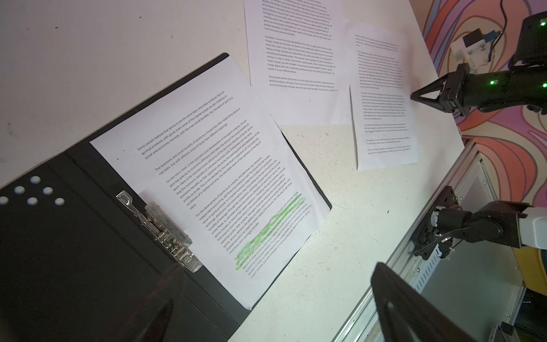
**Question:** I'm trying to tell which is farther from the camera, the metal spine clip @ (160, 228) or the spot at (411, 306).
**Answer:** The metal spine clip @ (160, 228), it's more distant.

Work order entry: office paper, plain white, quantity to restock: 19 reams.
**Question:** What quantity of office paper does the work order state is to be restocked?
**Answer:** 19 reams

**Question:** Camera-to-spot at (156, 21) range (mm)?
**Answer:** Around 259 millimeters.

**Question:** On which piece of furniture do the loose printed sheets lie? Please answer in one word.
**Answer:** Table

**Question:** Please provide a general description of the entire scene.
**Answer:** Several printed sheets of paper lie on a white table, and one of them rests on a black folder with a metal mechanism. To the right, there are parts of robotic equipment near a surface with a colourful, swirling pattern. The dark tips of a gripper appear along the lower edge of the view.

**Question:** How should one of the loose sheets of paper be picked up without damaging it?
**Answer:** Grip the sheet gently by its edge and lift it slowly to avoid creasing it.

